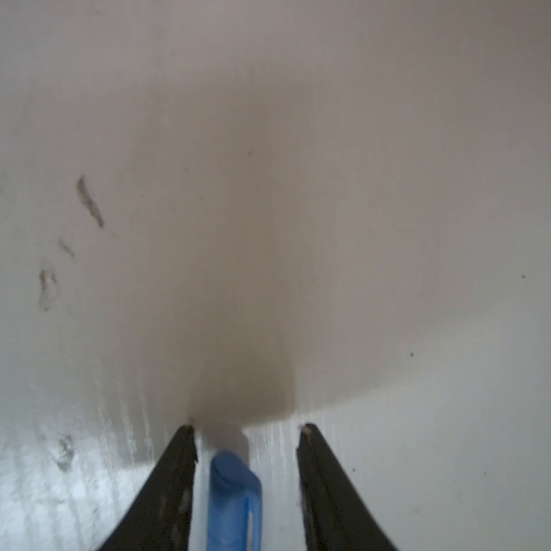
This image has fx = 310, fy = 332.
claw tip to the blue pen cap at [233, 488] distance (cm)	1
